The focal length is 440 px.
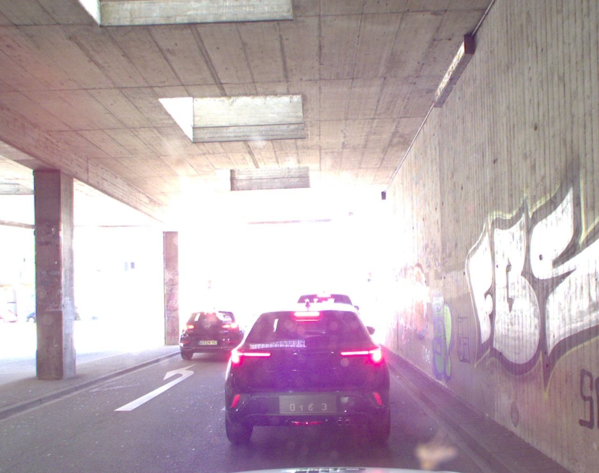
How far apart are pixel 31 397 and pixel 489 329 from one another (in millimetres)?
6936

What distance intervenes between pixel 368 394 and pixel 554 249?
221 cm

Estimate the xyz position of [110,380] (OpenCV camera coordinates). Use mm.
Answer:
(-3860, 2945, 8953)

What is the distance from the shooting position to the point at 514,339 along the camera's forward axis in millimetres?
4433

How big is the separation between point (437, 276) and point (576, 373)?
4.26m

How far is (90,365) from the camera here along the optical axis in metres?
10.4

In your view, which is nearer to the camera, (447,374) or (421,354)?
(447,374)

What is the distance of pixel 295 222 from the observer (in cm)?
1806

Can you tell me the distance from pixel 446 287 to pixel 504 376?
2.44 m

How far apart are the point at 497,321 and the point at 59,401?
6.67 m

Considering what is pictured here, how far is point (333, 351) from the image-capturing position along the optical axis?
4311 mm

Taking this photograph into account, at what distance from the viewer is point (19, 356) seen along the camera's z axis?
1457cm

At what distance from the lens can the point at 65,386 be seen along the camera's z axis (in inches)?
309

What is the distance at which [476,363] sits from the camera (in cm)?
552

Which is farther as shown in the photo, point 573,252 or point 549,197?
point 549,197

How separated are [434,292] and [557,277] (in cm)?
420

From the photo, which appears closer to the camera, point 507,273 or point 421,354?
point 507,273

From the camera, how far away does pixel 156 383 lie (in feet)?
27.6

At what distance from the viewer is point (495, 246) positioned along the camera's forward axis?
200 inches

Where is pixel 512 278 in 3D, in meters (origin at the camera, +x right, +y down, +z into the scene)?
(2.31, 0.46, 4.61)

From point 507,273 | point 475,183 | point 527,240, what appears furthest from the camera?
point 475,183

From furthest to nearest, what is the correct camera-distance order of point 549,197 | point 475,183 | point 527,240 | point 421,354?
point 421,354
point 475,183
point 527,240
point 549,197

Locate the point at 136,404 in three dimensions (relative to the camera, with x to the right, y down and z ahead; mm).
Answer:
(-2484, 2563, 6595)
